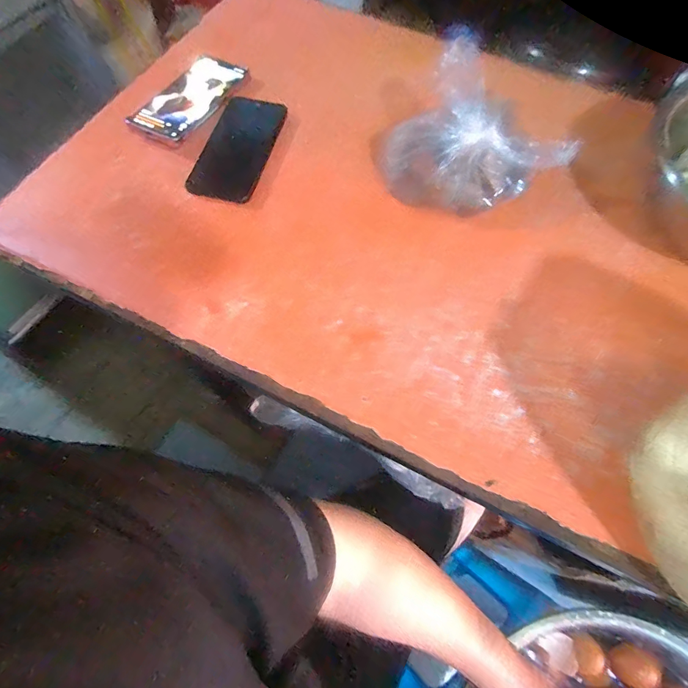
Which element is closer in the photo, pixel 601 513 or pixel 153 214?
pixel 601 513

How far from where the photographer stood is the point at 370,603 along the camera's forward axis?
0.305 meters

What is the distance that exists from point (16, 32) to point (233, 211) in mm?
778

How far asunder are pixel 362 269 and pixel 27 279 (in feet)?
3.287

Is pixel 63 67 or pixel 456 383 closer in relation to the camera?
pixel 456 383

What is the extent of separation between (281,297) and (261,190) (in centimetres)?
14.2

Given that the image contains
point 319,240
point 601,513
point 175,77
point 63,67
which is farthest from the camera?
point 63,67

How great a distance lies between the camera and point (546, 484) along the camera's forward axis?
0.335 m

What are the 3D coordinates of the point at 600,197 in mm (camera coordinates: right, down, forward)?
(299, -171, 458)

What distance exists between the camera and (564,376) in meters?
0.374

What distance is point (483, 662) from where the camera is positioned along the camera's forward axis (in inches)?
13.92

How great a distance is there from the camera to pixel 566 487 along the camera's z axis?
335mm

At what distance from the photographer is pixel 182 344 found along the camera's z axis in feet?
1.270

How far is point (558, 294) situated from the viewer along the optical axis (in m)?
0.407

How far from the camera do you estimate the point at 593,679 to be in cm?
47.0

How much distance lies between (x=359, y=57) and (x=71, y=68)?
792 millimetres

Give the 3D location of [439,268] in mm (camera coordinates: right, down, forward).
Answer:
(103, -82, 427)

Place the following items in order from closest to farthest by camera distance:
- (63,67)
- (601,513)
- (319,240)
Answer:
1. (601,513)
2. (319,240)
3. (63,67)

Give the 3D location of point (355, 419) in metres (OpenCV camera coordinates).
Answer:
(0.011, 0.069, 0.358)

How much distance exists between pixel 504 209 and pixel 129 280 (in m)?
0.415

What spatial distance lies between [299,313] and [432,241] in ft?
0.558

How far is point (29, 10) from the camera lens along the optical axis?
31.22 inches
